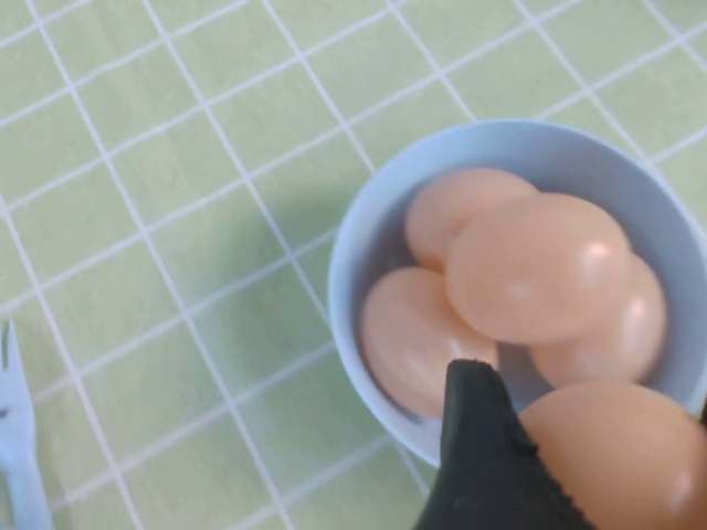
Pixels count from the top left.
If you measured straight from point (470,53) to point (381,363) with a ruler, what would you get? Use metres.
Roughly 0.165 meters.
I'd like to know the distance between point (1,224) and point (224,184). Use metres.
Roughly 0.104 meters.
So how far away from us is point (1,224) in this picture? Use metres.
Roughly 0.310 meters.
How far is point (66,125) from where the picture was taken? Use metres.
Roughly 0.325 meters.
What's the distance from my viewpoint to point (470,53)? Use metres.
Roughly 0.316 meters.
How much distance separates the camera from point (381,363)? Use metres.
Roughly 0.231 meters.
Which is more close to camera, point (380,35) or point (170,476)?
Point (170,476).
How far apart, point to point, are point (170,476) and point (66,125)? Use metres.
Roughly 0.175 meters.
